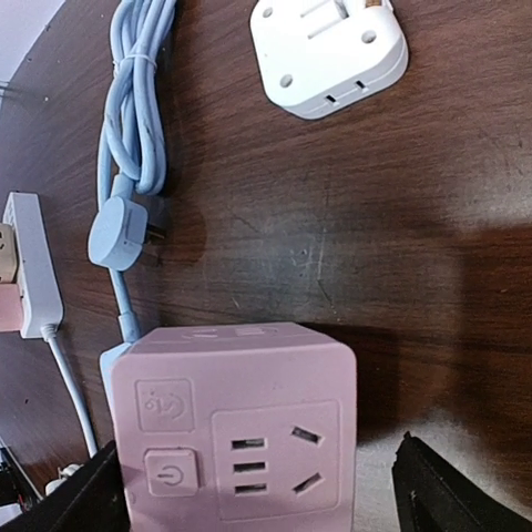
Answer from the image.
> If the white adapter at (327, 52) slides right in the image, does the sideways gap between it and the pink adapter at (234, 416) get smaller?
no
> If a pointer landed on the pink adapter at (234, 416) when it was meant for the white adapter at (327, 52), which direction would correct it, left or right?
right
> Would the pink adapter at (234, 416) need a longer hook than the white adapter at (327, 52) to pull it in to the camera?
no
